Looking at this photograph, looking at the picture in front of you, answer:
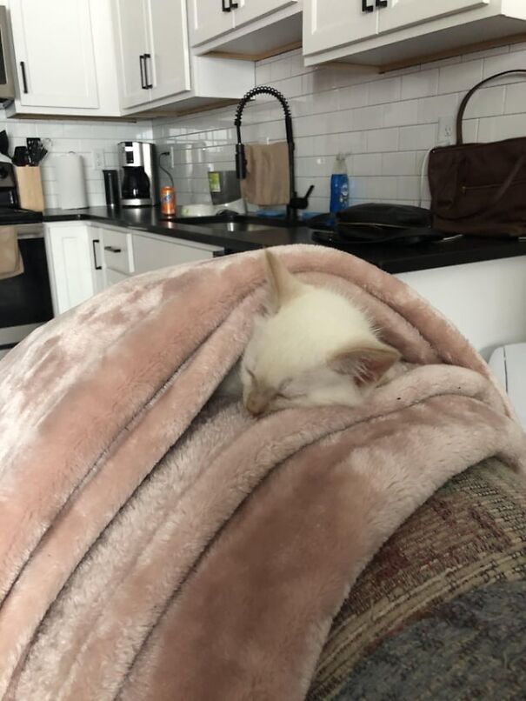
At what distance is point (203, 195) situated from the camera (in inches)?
128

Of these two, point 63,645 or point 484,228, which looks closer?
point 63,645

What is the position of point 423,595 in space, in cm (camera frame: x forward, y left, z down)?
(46, -13, 20)

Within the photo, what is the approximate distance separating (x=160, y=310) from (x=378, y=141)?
170 cm

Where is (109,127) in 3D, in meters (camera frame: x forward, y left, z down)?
(3.62, 1.00, -1.46)

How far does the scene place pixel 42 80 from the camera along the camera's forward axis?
3.07m

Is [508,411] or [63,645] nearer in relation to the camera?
[63,645]

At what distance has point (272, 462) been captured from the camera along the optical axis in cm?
56

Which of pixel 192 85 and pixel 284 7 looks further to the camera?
pixel 192 85

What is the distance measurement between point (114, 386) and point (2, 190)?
2997 millimetres

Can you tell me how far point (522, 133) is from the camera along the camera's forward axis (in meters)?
1.61

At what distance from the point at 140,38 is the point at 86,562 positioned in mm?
3003

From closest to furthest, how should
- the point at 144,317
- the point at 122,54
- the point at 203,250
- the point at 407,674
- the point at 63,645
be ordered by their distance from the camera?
the point at 407,674 < the point at 63,645 < the point at 144,317 < the point at 203,250 < the point at 122,54

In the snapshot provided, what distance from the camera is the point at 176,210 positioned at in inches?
116

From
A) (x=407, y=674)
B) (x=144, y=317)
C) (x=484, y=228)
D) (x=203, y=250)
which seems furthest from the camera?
(x=203, y=250)

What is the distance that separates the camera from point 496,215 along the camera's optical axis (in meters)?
1.55

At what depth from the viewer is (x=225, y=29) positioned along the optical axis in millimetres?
2213

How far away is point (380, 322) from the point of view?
0.75 metres

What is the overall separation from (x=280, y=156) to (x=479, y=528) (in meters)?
2.18

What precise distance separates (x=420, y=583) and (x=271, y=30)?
220 cm

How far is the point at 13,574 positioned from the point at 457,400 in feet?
1.69

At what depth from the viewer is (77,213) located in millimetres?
2988

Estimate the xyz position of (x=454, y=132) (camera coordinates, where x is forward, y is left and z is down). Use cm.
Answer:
(181, -63, -71)
